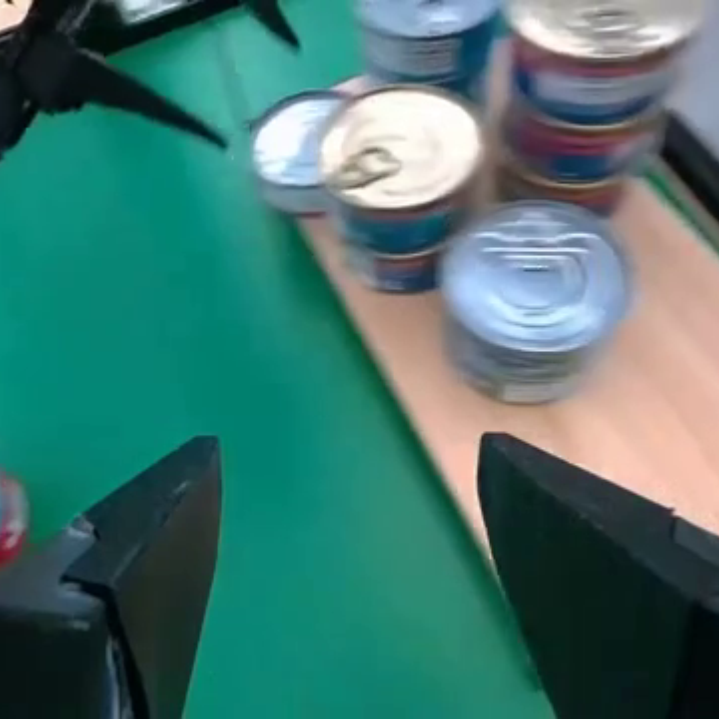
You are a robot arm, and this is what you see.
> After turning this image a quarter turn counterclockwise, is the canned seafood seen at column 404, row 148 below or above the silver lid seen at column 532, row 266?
Below
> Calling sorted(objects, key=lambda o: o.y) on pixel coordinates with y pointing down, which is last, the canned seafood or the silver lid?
The silver lid
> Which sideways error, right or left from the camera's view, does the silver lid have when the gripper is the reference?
Right
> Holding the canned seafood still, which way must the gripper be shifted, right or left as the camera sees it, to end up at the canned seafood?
Right
